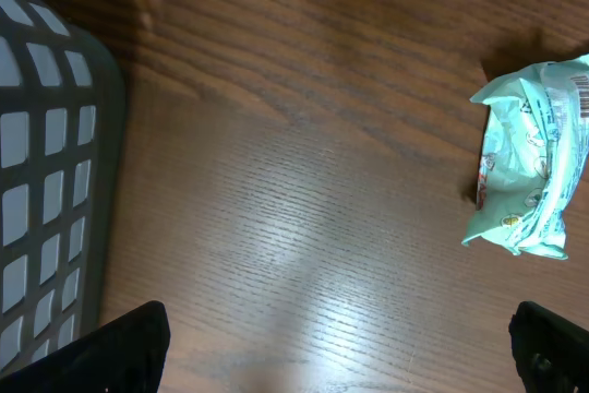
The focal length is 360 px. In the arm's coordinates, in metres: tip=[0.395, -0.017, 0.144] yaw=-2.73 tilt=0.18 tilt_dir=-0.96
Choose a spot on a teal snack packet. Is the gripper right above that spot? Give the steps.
Teal snack packet: pixel (542, 98)
Where the gripper would land: (344, 185)
Gap right in the image ~ 0.102 m
Gap up in the image ~ 0.059 m
Image right, in the arm's axes = (cos(yaw), sin(yaw)) = (cos(-2.73), sin(-2.73)) = (-0.916, -0.400)
Image up, in the arm's axes = (-sin(yaw), cos(yaw)) = (0.400, -0.916)
Move = gap right * image right + gap up * image up = 0.102 * (-0.916, -0.400) + 0.059 * (0.400, -0.916) = (-0.070, -0.095) m
Target = tip + move = (0.395, -0.017) + (-0.070, -0.095) = (0.325, -0.112) m
Distance to move = sqrt((-0.070)**2 + (-0.095)**2) = 0.118 m
Lined up (within 0.02 m)? 0.118 >= 0.02, so no
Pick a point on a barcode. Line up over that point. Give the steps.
Barcode: pixel (580, 81)
Where the gripper would land: (344, 185)
Gap right in the image ~ 0.127 m
Gap up in the image ~ 0.069 m
Image right, in the arm's axes = (cos(yaw), sin(yaw)) = (cos(-2.73), sin(-2.73)) = (-0.916, -0.400)
Image up, in the arm's axes = (-sin(yaw), cos(yaw)) = (0.400, -0.916)
Move = gap right * image right + gap up * image up = 0.127 * (-0.916, -0.400) + 0.069 * (0.400, -0.916) = (-0.089, -0.114) m
Target = tip + move = (0.395, -0.017) + (-0.089, -0.114) = (0.306, -0.131) m
Distance to move = sqrt((-0.089)**2 + (-0.114)**2) = 0.145 m
Lined up already (within 0.02 m)? 0.145 >= 0.02, so no
